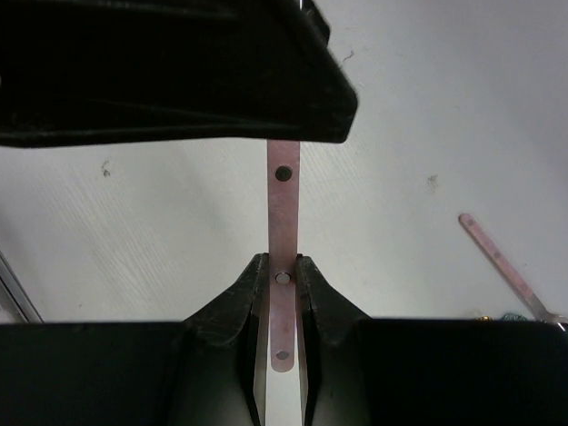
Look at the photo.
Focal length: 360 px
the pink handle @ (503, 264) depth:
39.4 cm.
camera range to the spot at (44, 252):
37.6 cm.
